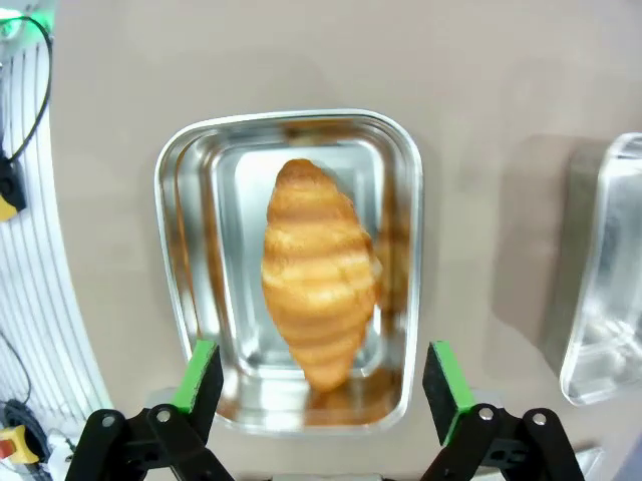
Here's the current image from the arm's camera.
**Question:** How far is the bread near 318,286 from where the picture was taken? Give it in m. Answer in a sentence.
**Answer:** From the lens, the bread near 318,286 is about 0.184 m away.

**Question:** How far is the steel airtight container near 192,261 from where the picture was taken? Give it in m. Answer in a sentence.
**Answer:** From the lens, the steel airtight container near 192,261 is about 0.199 m away.

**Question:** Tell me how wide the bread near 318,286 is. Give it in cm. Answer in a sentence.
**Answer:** The real width of the bread near 318,286 is roughly 6.6 cm.

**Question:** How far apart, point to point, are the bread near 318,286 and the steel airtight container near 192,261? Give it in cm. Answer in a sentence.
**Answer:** The actual distance between the bread near 318,286 and the steel airtight container near 192,261 is close to 7.5 cm.

